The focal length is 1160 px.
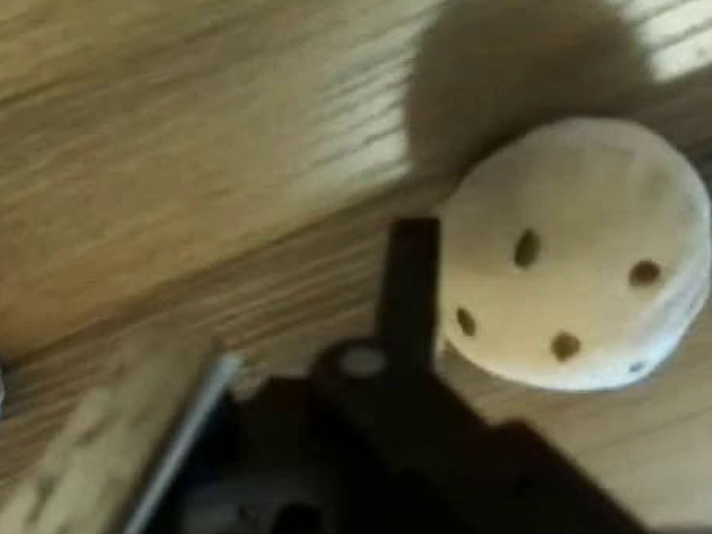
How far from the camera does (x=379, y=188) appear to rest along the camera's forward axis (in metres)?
0.20

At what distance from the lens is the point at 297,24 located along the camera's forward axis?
176 mm

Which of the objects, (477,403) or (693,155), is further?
(477,403)

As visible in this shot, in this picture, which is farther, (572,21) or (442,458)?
(572,21)

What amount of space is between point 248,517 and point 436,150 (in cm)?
9.4

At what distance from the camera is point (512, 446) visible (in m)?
0.10

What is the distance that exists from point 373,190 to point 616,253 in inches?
1.86

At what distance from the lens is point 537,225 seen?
7.07 inches

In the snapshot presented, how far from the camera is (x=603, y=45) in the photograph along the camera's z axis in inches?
7.06

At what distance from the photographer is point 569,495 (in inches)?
3.64

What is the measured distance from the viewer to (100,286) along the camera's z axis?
22.3 cm

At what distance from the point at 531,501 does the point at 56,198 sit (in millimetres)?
133

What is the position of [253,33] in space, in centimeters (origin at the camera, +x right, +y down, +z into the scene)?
(-1.5, -3.6, 17.7)

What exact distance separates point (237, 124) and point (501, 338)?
5.5 cm

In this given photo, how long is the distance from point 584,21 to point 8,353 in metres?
0.13

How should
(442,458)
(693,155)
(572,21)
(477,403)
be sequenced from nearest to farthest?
(442,458)
(572,21)
(693,155)
(477,403)

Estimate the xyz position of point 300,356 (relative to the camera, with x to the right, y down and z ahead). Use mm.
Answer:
(-11, 18, 239)

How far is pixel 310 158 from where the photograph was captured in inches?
7.81

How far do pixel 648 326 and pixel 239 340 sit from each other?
8.8cm

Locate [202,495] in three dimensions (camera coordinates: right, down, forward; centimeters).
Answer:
(-1.3, 2.0, 11.0)

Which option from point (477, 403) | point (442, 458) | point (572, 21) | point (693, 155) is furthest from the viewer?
point (477, 403)

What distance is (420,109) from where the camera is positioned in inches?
7.47
